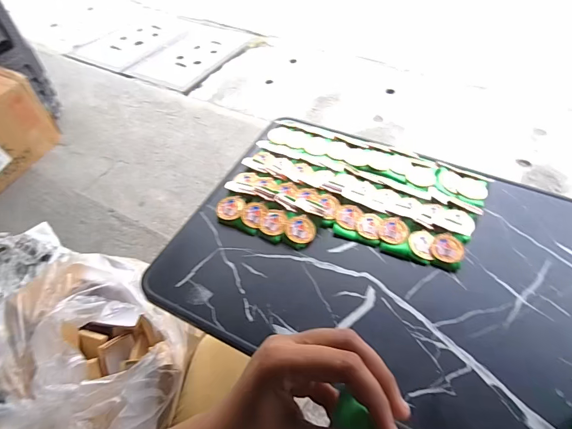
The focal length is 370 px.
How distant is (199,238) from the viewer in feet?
1.560

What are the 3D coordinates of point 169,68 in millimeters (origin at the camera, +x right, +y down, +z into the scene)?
(-702, -882, 2170)

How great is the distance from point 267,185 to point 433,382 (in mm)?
311

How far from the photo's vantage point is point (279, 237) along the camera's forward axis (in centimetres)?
47.5

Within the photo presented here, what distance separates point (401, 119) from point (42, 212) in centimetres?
164.5

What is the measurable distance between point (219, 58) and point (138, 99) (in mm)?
683

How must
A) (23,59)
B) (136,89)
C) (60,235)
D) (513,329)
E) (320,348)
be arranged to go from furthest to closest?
(136,89)
(23,59)
(60,235)
(513,329)
(320,348)

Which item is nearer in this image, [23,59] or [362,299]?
[362,299]

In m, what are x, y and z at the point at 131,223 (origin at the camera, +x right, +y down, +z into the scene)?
(-0.451, 0.027, 1.042)

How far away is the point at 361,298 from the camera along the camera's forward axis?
42.9 cm

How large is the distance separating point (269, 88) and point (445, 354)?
6.233ft

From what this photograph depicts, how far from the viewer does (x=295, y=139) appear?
602 mm

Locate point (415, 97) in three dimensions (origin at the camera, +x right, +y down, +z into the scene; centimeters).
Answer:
(70.2, -63.7, 203.6)

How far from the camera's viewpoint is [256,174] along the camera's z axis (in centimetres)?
54.3

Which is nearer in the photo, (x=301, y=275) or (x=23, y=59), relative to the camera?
(x=301, y=275)

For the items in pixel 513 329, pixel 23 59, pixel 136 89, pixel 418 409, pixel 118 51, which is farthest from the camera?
pixel 118 51

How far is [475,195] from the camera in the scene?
1.742 feet

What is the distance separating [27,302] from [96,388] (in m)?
0.222

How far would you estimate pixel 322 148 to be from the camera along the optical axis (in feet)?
1.923

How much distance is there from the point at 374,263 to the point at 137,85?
1.798 meters

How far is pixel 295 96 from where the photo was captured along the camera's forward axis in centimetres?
199.3

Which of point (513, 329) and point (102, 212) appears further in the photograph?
point (102, 212)

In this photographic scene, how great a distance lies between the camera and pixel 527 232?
0.500 meters
